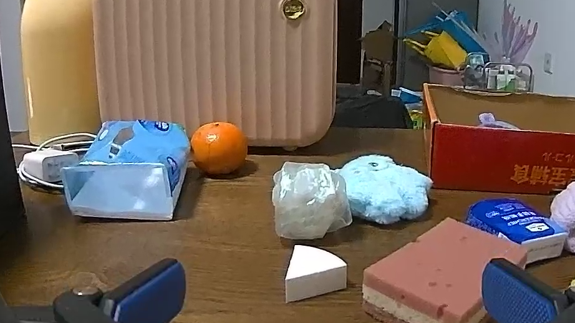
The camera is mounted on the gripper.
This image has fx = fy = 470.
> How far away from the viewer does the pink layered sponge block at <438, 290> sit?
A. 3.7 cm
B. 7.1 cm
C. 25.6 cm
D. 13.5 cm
C.
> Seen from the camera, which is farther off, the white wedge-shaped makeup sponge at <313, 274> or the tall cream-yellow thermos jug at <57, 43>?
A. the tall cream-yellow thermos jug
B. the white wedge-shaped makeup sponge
A.
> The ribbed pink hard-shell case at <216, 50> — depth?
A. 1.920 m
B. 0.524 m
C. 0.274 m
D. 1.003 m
B.
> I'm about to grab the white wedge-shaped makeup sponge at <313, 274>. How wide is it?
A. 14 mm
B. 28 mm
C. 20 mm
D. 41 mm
D.
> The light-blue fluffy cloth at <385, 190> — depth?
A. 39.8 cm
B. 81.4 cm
A.
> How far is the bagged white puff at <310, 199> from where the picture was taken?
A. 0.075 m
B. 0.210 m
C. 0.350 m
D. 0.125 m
C.
